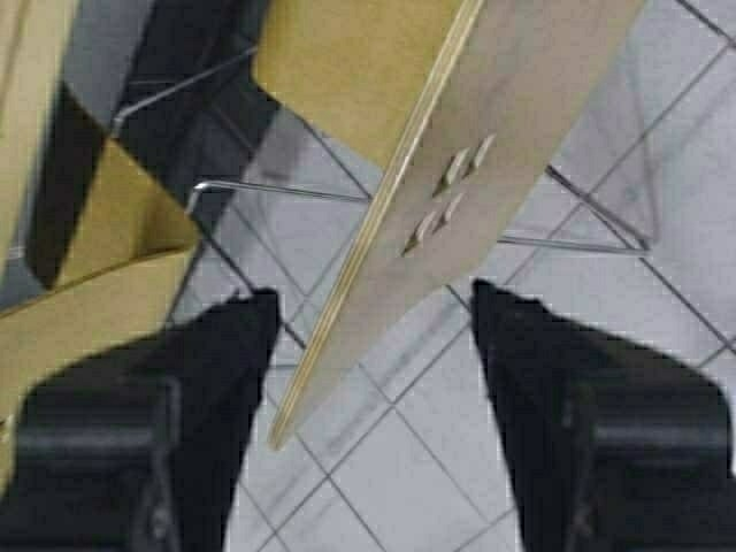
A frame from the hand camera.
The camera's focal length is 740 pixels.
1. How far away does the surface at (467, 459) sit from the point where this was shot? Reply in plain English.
Estimated at 1352 mm.
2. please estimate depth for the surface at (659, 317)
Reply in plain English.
Approximately 1084 mm.
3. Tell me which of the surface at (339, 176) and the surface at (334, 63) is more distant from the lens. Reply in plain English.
That would be the surface at (339, 176).
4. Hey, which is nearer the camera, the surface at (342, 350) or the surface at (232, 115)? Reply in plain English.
Closer: the surface at (342, 350)
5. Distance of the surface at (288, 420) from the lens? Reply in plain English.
418 mm.
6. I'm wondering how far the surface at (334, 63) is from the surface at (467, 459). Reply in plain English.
Around 821 mm.
